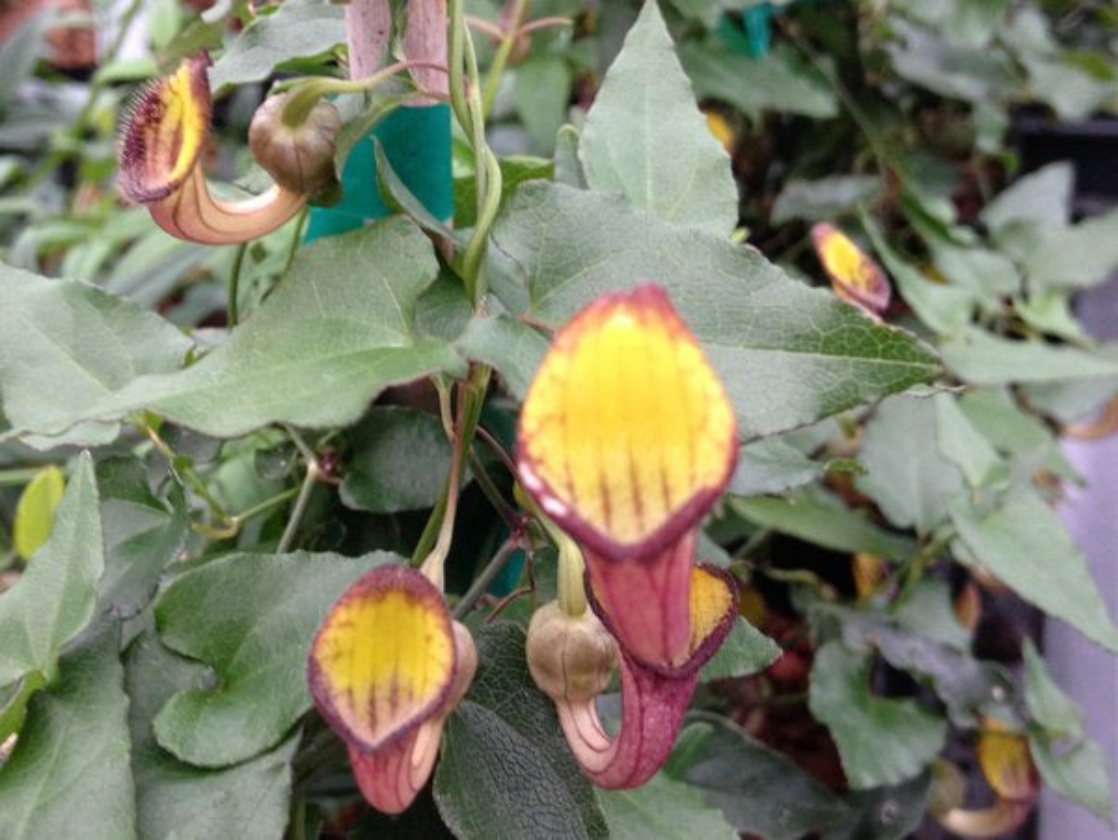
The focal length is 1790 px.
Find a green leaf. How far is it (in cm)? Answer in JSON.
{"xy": [714, 298], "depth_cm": 18.6}
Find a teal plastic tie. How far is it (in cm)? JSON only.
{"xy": [407, 161], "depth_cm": 22.5}
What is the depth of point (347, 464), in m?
0.24
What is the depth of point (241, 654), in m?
0.21
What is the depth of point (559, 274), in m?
0.19
